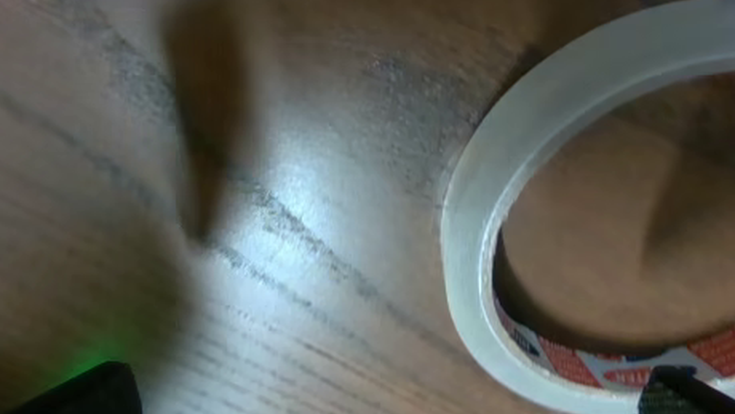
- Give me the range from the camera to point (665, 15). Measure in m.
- 0.084 meters.
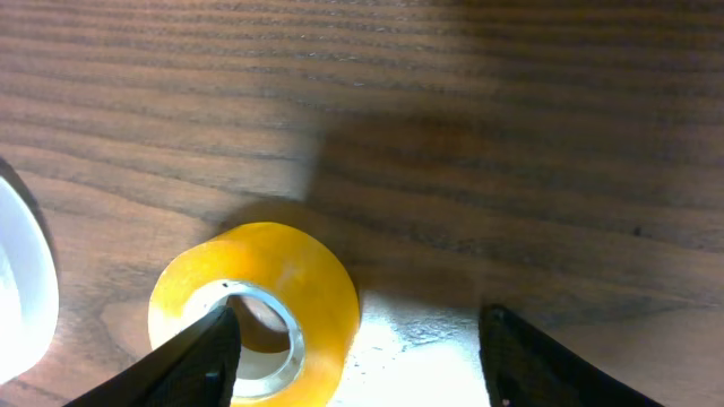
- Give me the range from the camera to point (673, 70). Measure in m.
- 0.078 meters.
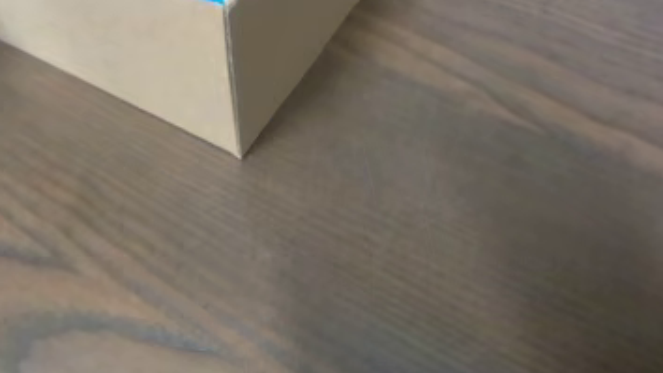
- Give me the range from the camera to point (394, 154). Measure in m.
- 0.317 meters.
